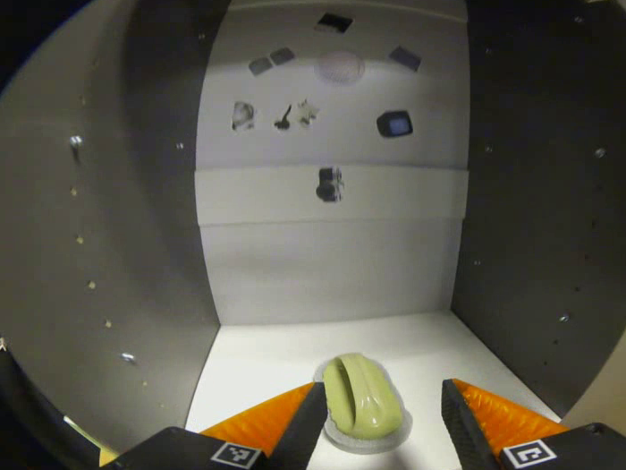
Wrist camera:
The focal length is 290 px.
Input: When you look at this photo, can you tell me which of the two, the surface at <479, 365> or the surface at <537, 304>, is positioned farther away from the camera that took it?
Output: The surface at <479, 365>
Input: Estimate the distance between the camera and the surface at <358, 409>. Roughly is fine.
Output: 19 cm
Input: Does the surface at <404, 311> lie beyond 80 cm of the camera? Reply YES or NO.
Output: NO
Input: Is the surface at <434, 140> farther from the camera than the surface at <505, 243>, or is it the other way around?
Output: The surface at <434, 140>
Input: How far does the camera sit from the surface at <494, 64>? Roughly is fine.
Output: 24 cm
